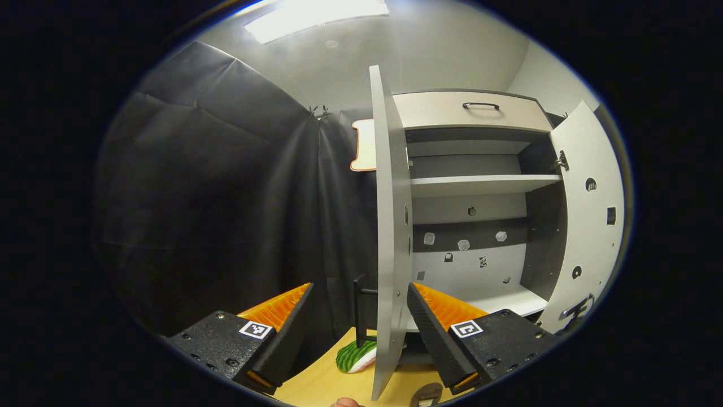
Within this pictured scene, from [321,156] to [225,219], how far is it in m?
0.650

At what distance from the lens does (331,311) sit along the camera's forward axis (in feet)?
2.622

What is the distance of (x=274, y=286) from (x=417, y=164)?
0.748 meters

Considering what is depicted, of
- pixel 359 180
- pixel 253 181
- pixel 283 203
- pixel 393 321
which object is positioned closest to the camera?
pixel 393 321

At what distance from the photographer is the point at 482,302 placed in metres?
0.461

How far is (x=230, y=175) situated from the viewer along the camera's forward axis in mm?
412

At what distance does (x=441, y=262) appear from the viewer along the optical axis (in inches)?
25.48

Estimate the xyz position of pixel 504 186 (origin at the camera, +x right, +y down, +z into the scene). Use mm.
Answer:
(439, -64, 427)

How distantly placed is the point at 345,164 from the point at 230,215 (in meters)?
0.603

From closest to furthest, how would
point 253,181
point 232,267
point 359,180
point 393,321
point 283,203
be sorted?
point 393,321
point 232,267
point 253,181
point 283,203
point 359,180

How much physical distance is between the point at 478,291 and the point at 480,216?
0.370 m

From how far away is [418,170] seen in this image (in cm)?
69.2

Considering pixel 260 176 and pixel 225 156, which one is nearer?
pixel 225 156

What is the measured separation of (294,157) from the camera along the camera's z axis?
0.711 m

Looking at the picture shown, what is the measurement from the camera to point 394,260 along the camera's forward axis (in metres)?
0.165

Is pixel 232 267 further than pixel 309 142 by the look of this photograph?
No

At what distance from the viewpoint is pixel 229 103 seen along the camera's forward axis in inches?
14.09

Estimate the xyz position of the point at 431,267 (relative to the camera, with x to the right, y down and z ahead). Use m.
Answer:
(0.287, 0.287, 0.658)

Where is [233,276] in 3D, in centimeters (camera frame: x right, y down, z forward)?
(-35.5, 22.6, 37.3)

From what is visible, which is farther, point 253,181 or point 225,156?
point 253,181

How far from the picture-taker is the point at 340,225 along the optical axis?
85.2cm

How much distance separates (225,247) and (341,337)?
86.5 cm

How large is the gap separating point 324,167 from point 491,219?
0.832 meters
